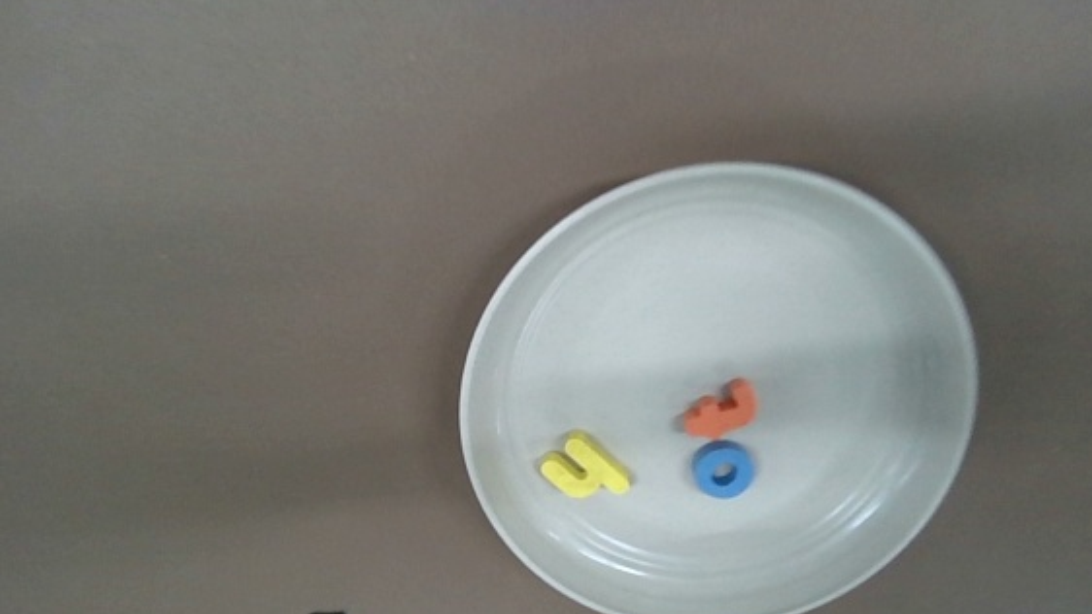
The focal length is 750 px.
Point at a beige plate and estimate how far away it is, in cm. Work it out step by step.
Pixel: (855, 280)
Edge pixels: (461, 397), (976, 397)
Size in the image = 976 - 461 = 515 px
Actual size: about 19.7 cm
Depth = focal length * actual size / size in the image = 750 * 19.7 / 515 = 28.7 cm
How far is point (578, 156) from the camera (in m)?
0.274
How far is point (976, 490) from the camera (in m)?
0.333
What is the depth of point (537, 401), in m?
0.302
